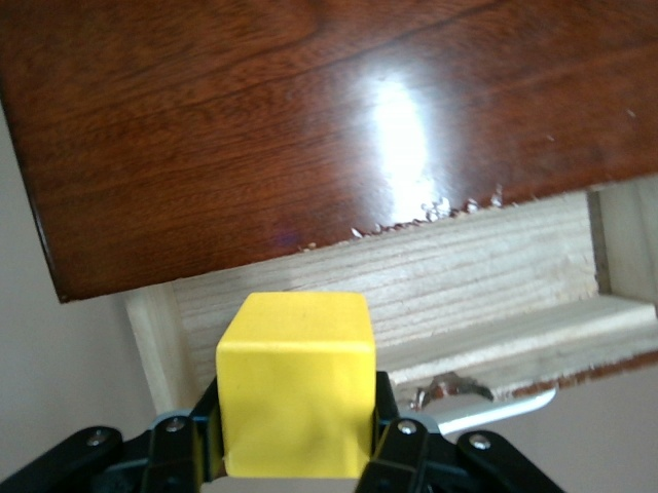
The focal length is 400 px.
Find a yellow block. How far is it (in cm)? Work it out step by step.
Location: (295, 351)
Endpoints: (218, 385), (374, 385)
Apparent span = 374 - 218 = 156 px
True span ~ 4.8 cm
Depth = focal length * true span / apparent span = 400 * 4.8 / 156 = 12.3 cm
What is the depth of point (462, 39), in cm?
18.1
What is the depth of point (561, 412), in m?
0.426
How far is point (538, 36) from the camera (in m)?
0.184
